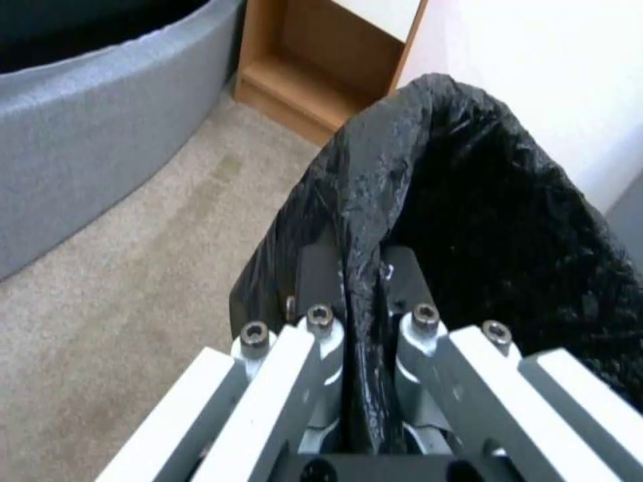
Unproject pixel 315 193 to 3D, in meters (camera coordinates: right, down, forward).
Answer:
(-0.003, -0.015, 0.136)

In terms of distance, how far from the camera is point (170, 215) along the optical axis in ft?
1.916

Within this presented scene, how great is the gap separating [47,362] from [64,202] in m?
0.169

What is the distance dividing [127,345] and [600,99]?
1299mm

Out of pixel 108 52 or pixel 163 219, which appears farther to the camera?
pixel 163 219

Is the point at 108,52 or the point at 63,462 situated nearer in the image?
the point at 63,462

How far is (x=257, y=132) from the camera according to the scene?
84.6cm

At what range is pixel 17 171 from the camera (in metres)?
0.384

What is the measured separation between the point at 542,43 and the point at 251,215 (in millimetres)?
936

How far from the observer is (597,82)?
971mm

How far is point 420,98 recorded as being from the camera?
0.536 ft

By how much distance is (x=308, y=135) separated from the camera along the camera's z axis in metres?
0.907

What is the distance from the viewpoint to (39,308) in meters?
0.419

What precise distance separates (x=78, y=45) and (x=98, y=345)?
1.001ft

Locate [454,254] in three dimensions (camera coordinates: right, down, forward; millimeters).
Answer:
(101, 8, 253)

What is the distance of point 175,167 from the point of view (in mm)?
662

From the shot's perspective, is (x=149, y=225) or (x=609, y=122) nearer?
(x=149, y=225)
